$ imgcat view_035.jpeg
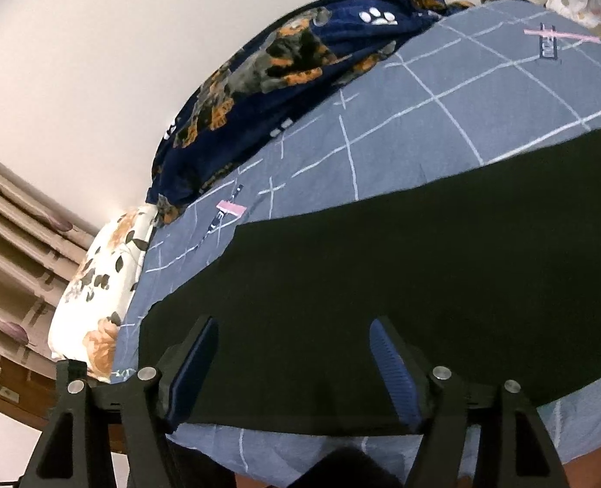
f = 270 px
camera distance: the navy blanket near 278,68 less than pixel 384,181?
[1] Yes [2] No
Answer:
[2]
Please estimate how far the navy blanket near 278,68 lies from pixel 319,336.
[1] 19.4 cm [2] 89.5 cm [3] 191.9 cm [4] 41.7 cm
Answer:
[4]
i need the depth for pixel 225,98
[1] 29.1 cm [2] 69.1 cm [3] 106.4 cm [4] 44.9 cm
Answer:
[4]
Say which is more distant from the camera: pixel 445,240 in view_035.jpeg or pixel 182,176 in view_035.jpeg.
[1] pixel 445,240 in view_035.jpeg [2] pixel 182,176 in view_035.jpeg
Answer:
[2]
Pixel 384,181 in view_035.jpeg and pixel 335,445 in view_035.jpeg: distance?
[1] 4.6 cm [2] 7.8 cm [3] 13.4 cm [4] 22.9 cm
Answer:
[4]
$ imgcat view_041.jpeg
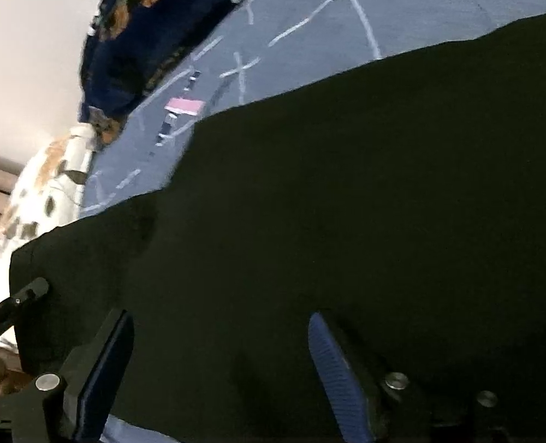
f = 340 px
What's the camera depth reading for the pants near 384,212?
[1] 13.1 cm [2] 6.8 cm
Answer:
[1]
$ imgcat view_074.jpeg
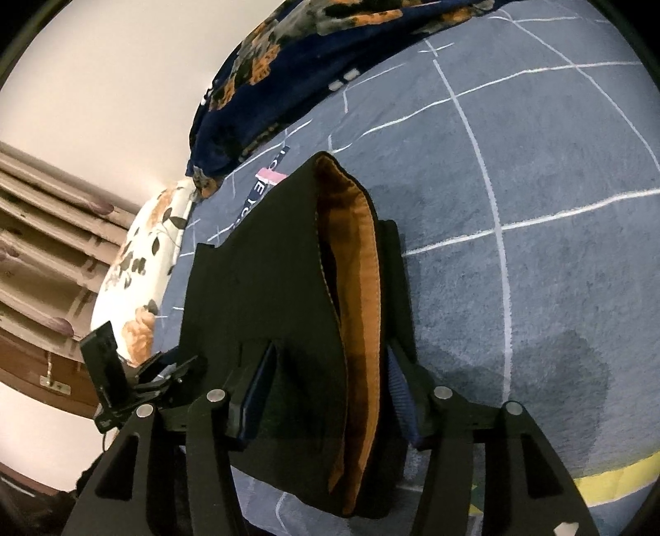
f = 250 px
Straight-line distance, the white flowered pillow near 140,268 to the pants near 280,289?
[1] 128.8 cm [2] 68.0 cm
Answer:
[2]
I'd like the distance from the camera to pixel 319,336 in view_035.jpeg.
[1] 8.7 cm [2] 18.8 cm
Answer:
[2]
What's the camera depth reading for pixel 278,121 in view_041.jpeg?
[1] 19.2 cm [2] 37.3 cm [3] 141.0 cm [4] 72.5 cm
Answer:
[1]
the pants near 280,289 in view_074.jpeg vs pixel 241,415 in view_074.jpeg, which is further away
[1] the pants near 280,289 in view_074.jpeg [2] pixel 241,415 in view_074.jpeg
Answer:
[1]
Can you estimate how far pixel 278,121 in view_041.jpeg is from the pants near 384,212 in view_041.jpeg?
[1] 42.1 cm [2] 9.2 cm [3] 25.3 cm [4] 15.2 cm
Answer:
[2]
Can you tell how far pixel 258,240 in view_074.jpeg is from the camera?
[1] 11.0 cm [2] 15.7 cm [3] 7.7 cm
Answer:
[2]
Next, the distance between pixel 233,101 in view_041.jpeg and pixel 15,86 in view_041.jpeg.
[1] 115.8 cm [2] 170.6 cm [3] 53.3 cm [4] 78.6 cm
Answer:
[4]
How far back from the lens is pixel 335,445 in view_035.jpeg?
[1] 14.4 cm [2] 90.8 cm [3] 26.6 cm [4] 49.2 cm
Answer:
[1]
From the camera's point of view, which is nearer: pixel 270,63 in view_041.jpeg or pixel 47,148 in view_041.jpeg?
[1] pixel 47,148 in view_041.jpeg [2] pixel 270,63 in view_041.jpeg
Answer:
[2]
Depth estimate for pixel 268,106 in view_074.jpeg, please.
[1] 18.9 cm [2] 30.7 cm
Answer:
[2]
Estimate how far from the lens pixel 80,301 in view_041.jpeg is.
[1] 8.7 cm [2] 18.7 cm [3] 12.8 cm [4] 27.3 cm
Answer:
[4]
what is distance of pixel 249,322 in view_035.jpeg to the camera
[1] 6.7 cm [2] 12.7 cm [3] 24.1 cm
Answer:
[3]
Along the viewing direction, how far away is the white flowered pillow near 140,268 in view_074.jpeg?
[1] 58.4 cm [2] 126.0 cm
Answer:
[1]
